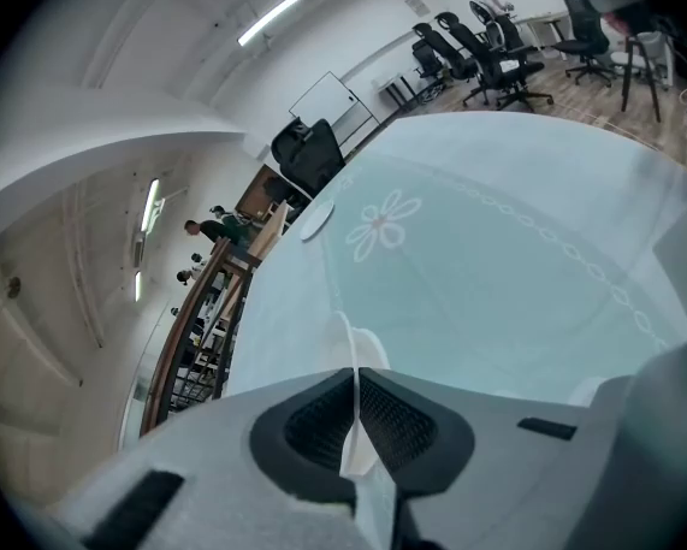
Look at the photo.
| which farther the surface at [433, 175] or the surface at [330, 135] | surface at [330, 135] |
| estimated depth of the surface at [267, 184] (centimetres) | 380.1 |
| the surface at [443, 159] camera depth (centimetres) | 25.6 |
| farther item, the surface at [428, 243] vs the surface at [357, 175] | surface at [357, 175] |
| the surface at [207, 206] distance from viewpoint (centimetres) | 383.0 |
